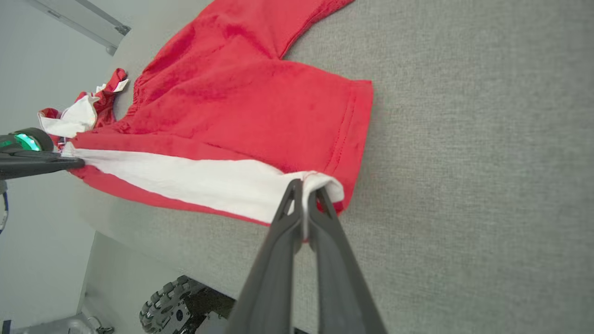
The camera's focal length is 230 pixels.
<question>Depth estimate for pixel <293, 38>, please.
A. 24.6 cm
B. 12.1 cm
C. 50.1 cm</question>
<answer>A</answer>
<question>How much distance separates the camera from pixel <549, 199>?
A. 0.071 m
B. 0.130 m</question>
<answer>B</answer>
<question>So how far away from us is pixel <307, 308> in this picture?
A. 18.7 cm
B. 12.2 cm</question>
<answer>A</answer>
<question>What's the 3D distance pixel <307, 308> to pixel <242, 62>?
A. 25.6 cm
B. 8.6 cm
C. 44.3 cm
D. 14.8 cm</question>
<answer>A</answer>
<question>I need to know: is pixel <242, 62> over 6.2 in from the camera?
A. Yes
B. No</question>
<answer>A</answer>
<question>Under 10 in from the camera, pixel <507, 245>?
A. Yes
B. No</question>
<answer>A</answer>
